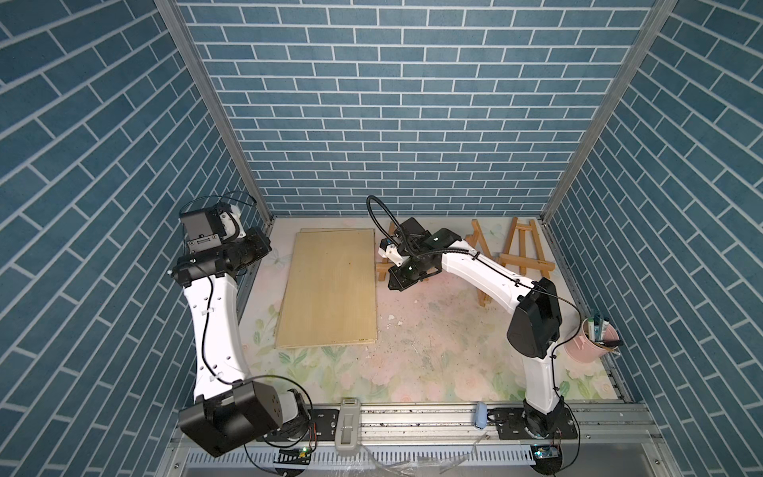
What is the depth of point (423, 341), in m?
0.900
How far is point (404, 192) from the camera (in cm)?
117.5
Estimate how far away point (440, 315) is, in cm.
95.7
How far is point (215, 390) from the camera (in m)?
0.386
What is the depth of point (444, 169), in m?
1.082
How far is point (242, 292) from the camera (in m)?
1.063
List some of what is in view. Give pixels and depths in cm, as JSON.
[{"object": "grey rail clamp handle", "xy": [348, 415], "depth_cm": 73.9}]
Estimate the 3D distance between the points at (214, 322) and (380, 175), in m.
0.802
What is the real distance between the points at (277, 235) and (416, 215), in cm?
57.5
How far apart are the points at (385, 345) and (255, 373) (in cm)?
37.6
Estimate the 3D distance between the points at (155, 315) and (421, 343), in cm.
68.7
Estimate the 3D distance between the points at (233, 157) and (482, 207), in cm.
96.9
